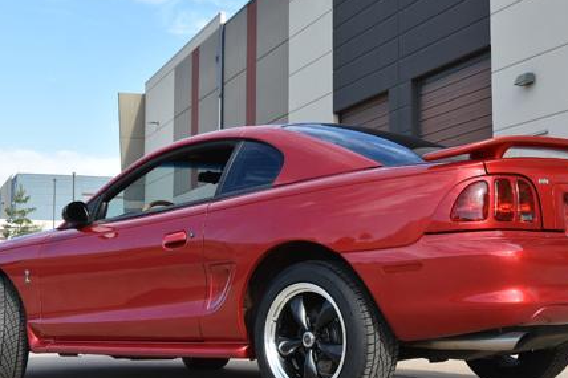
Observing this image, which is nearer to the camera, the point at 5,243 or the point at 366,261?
the point at 366,261

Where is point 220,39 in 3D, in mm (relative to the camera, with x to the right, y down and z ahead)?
(-2530, -6027, 35004)

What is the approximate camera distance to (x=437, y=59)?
19.7 meters

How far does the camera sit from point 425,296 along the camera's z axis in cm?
346

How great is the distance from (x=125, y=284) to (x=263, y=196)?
43.7 inches

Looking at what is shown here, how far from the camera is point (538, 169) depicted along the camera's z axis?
360 cm

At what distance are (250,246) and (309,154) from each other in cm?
52

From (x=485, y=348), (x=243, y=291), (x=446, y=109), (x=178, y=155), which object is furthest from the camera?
(x=446, y=109)

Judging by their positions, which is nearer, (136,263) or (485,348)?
(485,348)

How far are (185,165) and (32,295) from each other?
133 centimetres

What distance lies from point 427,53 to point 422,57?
0.81ft

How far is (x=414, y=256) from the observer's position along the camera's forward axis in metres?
3.48

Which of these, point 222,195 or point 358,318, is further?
point 222,195

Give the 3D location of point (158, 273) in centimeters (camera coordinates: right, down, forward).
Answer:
(-65, 44, 457)

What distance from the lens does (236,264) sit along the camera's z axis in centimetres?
414

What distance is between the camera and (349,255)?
12.0 ft

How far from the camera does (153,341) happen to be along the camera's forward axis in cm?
466

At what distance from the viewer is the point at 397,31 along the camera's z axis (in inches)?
848

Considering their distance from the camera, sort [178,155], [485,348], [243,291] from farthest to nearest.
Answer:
[178,155] > [243,291] > [485,348]

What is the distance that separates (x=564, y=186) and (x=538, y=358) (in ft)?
4.55

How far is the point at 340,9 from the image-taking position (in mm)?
24850

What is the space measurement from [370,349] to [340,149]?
99 centimetres

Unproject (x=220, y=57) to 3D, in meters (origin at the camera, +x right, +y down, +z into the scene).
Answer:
(-2.51, -5.24, 34.76)
